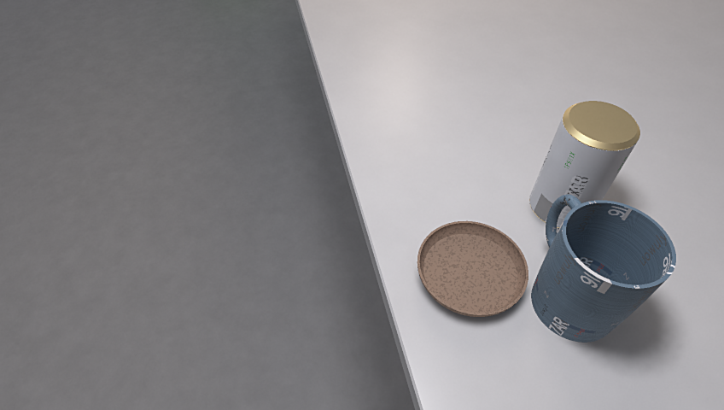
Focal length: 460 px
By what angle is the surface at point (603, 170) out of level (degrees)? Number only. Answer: 90
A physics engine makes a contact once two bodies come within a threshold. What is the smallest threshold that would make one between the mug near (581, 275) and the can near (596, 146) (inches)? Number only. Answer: 0.9
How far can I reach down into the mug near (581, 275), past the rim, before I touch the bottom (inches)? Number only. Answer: 3.7
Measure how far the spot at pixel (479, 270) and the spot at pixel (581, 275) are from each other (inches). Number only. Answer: 4.7
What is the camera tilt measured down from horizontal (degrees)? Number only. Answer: 50
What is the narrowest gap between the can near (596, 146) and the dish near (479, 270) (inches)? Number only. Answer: 2.1
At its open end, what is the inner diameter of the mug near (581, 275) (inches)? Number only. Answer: 3.0
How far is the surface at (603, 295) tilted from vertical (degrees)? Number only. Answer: 0
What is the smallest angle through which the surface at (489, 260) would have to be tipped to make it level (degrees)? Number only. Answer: 0
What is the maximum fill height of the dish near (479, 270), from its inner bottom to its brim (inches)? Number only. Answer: 0.5
